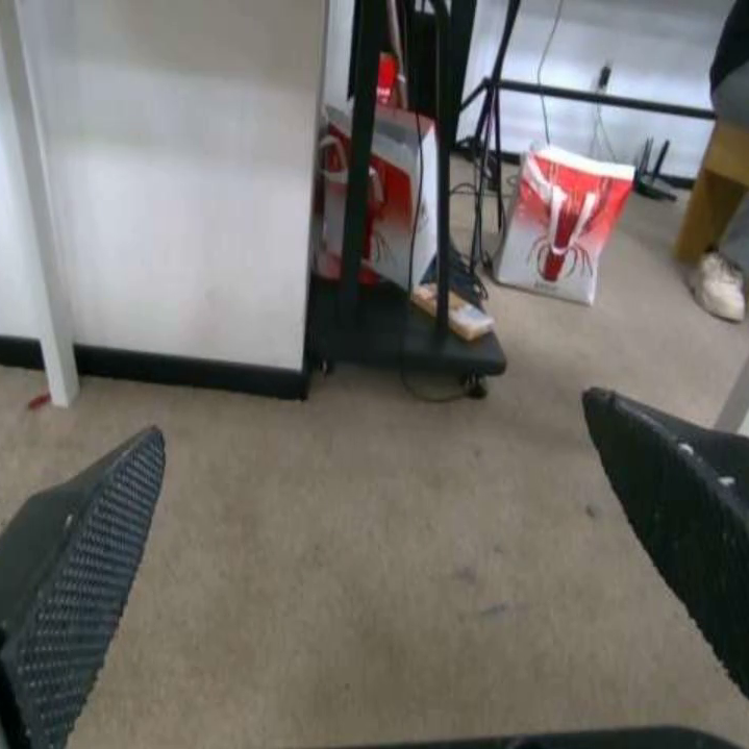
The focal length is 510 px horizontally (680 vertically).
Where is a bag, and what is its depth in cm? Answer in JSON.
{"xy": [569, 201], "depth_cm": 139.6}
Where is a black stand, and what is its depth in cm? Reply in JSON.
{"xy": [357, 324], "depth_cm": 107.9}
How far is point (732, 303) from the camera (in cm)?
153.9
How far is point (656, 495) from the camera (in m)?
0.09
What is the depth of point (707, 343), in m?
1.43
